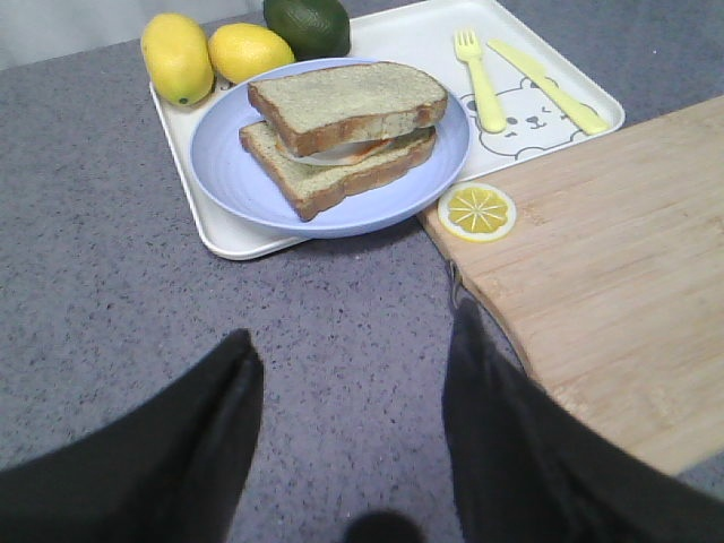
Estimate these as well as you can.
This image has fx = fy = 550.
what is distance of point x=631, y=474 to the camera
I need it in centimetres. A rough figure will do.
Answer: Its depth is about 7 centimetres.
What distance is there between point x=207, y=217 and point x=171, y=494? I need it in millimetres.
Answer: That's roughly 375 millimetres.
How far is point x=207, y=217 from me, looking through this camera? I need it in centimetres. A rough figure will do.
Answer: Roughly 43 centimetres from the viewpoint.
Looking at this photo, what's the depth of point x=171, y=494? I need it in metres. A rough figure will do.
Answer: 0.07 metres or so.
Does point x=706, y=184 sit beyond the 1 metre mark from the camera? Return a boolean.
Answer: false
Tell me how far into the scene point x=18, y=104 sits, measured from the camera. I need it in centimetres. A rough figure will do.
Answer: Close to 54 centimetres.
